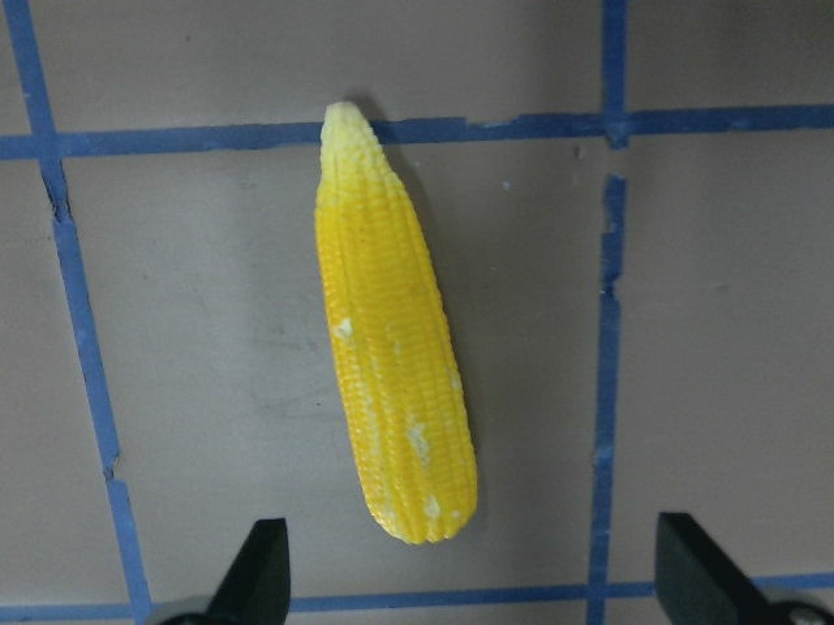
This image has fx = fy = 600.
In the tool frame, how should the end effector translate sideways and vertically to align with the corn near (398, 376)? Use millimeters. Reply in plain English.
It's 22 millimetres left and 23 millimetres up in the gripper's frame.
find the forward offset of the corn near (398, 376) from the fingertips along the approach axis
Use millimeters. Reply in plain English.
Around 87 millimetres forward.
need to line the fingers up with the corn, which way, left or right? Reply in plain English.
Easy: left.
